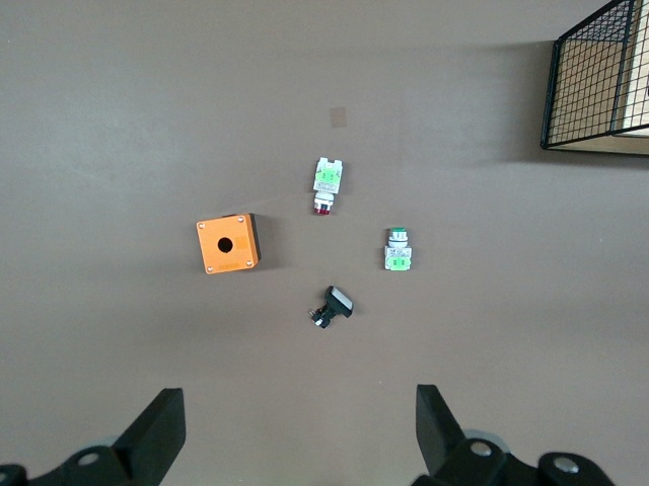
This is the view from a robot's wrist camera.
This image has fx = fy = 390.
**Question:** What depth does the camera see the red button at pixel 327,182 at? Answer in meters.
**Answer:** About 0.584m.

**Question:** Give me the range from the camera to the spot at 628,198. Answer in meters.
**Answer:** About 0.607m.

**Question:** Length of the straight line joining the spot at 382,365 and the red button at pixel 327,182? Answer in meters.
**Answer:** About 0.313m.

**Question:** I'm wondering how far the spot at 205,244 is from the spot at 301,248. Answer in meters.
**Answer:** About 0.147m.

**Question:** Find the real distance, not the image one, between the spot at 591,239 and the spot at 341,241. Answer in meters.
**Answer:** About 0.397m.

